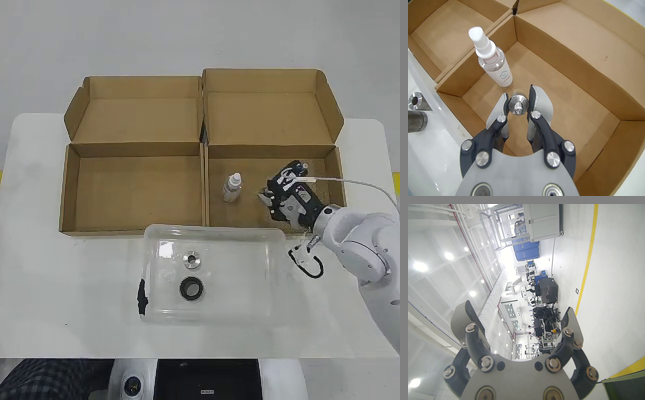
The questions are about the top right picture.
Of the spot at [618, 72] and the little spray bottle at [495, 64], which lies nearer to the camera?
The little spray bottle at [495, 64].
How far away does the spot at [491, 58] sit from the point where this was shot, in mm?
~116 millimetres.
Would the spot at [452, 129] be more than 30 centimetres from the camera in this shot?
No.
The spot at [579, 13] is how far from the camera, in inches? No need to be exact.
~10 inches.
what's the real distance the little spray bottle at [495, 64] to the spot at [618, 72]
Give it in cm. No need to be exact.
~21 centimetres.
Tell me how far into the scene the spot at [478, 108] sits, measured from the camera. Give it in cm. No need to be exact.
~21 centimetres.
